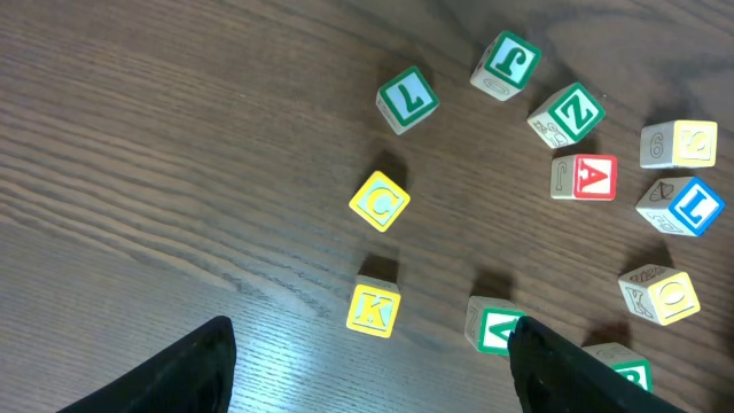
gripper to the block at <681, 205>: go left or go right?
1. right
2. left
1. right
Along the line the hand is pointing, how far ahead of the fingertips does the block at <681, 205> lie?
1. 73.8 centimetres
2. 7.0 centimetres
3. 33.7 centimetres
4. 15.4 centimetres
4. 15.4 centimetres
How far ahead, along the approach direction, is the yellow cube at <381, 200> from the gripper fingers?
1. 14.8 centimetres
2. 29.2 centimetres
1. 14.8 centimetres
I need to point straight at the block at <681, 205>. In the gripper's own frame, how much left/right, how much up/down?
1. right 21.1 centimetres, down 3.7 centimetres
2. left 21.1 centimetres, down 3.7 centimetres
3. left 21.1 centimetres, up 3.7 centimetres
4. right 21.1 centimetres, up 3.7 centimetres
1. right 21.1 centimetres, down 3.7 centimetres
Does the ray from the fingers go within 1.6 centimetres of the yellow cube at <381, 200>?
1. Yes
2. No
2. No
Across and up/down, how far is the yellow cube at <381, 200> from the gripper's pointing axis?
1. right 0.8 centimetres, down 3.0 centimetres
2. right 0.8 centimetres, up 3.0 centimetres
1. right 0.8 centimetres, down 3.0 centimetres
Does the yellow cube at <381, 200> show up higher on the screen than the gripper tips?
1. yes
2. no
1. yes
